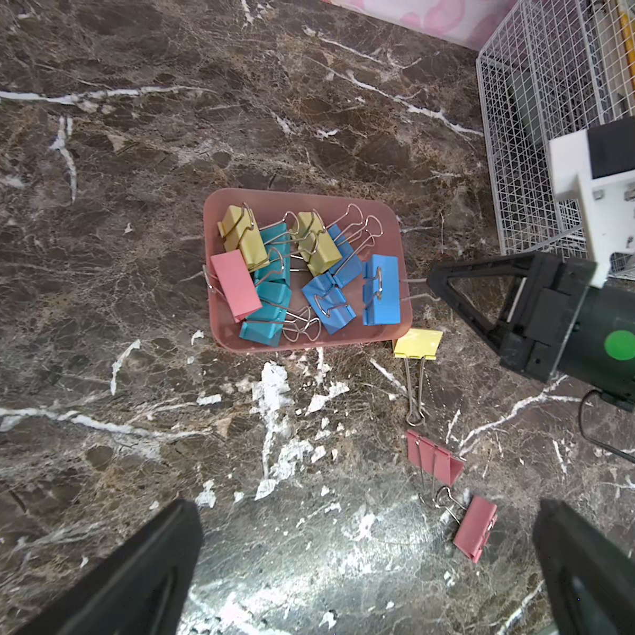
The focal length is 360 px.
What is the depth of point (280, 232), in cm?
32.5
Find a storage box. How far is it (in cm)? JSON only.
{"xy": [305, 198], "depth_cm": 32.4}
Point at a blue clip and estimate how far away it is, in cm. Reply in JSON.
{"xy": [382, 289], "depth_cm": 32.8}
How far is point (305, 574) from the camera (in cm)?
29.9
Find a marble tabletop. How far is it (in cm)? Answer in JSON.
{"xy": [35, 275], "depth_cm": 26.7}
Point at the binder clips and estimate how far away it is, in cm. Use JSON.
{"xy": [251, 244], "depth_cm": 30.6}
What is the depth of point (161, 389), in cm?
28.5
